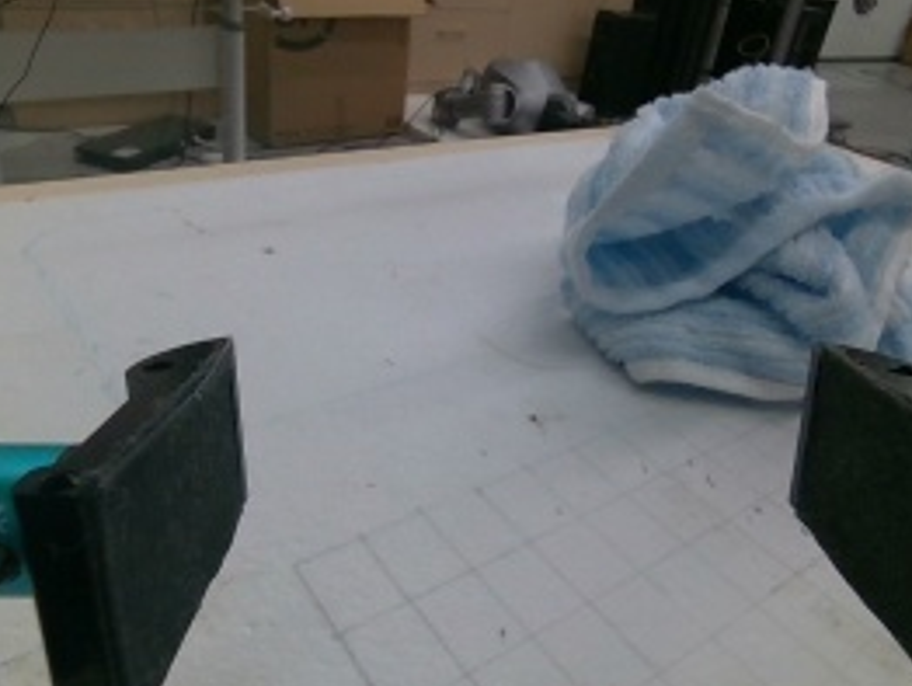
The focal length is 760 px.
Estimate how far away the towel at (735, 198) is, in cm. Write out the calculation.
Real size ≈ 11.3 cm
Edges: (714, 84), (773, 399)
Size in pixels = sqrt((773 - 714)^2 + (399 - 84)^2) = 320 px
Depth = focal length * real size / size in pixels = 760 * 11.3 / 320 = 26.8 cm
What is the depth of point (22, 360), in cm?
25.2
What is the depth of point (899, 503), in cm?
8.1
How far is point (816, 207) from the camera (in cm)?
26.6
